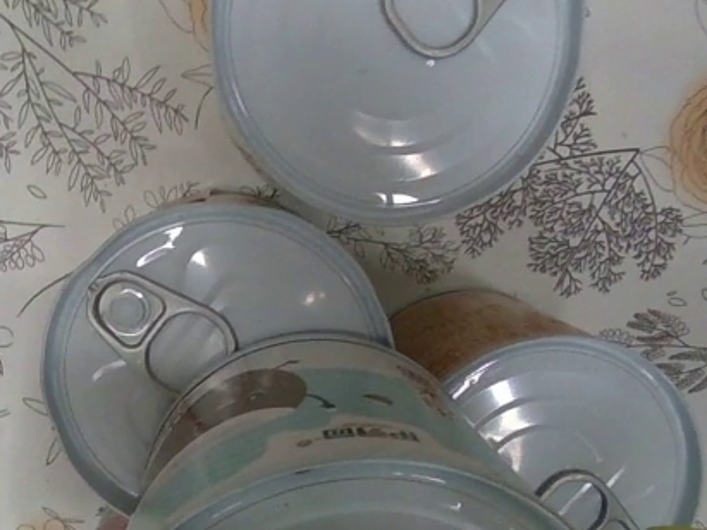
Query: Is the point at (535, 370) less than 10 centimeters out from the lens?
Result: nope
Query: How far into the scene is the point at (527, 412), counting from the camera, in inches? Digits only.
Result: 5.9
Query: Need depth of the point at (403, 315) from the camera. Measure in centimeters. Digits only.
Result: 20.2
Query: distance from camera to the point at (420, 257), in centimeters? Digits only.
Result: 20.5
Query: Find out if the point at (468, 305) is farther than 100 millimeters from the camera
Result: yep
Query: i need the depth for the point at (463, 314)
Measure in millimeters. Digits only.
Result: 184
